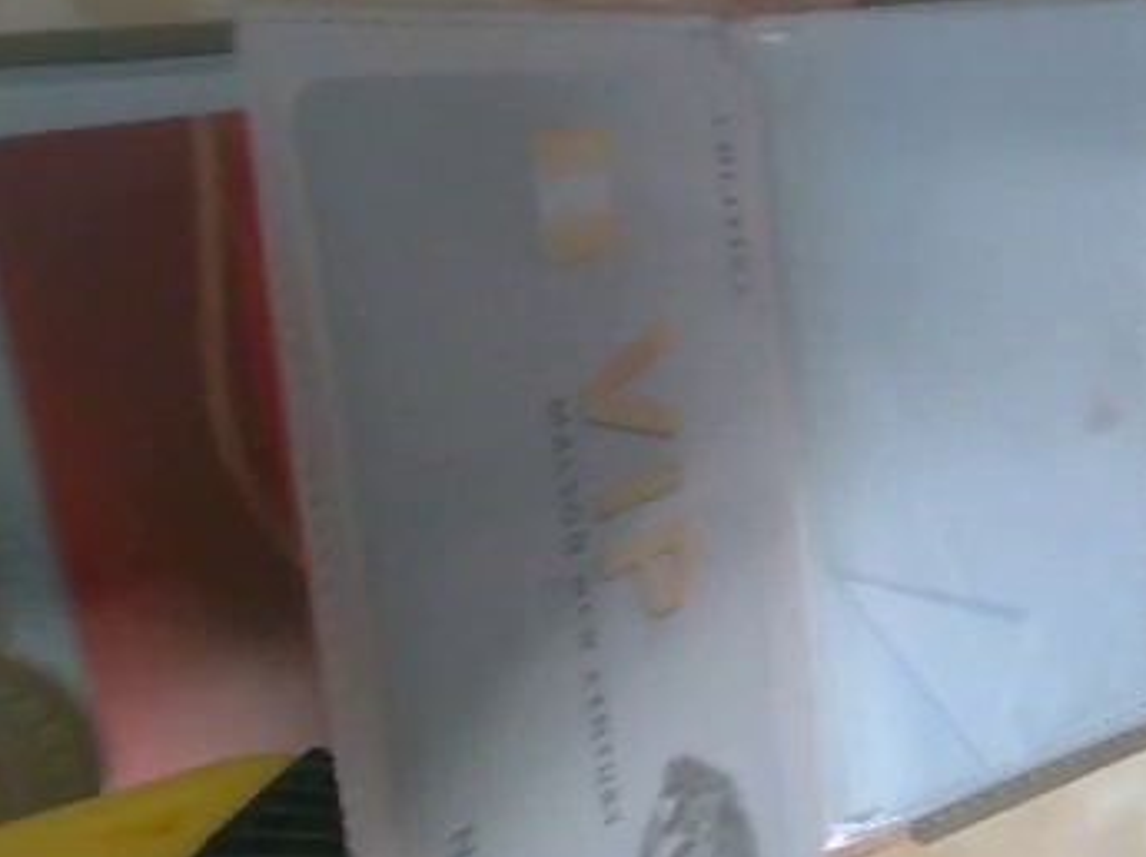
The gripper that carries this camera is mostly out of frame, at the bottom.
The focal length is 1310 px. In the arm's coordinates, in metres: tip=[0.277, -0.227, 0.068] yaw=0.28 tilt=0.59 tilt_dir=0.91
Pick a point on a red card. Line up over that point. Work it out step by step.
Red card: at (111, 410)
Where the gripper would land: (623, 692)
Gap right in the picture ≈ -0.040 m
Gap up in the picture ≈ 0.026 m
Picture right, in the arm's axes = (cos(yaw), sin(yaw)) = (cos(0.28), sin(0.28)) = (0.961, 0.276)
Picture up, in the arm's axes = (-sin(yaw), cos(yaw)) = (-0.276, 0.961)
Move = gap right × picture right + gap up × picture up = -0.040 × (0.961, 0.276) + 0.026 × (-0.276, 0.961) = (-0.046, 0.014) m
New position = tip + move = (0.277, -0.227) + (-0.046, 0.014) = (0.231, -0.213) m
Distance to move = √((-0.046)² + 0.014²) = 0.048 m
Lined up before the move (within 0.02 m)? 0.048 ≥ 0.02, so no
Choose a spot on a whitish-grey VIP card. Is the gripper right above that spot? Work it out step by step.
Whitish-grey VIP card: at (563, 609)
Where the gripper would land: (623, 692)
Gap right in the picture ≈ -0.006 m
Gap up in the picture ≈ 0.009 m
Picture right, in the arm's axes = (cos(yaw), sin(yaw)) = (cos(0.28), sin(0.28)) = (0.961, 0.276)
Picture up, in the arm's axes = (-sin(yaw), cos(yaw)) = (-0.276, 0.961)
Move = gap right × picture right + gap up × picture up = -0.006 × (0.961, 0.276) + 0.009 × (-0.276, 0.961) = (-0.008, 0.007) m
New position = tip + move = (0.277, -0.227) + (-0.008, 0.007) = (0.269, -0.220) m
Distance to move = √((-0.008)² + 0.007²) = 0.011 m
Lined up (within 0.02 m)? 0.011 < 0.02, so yes
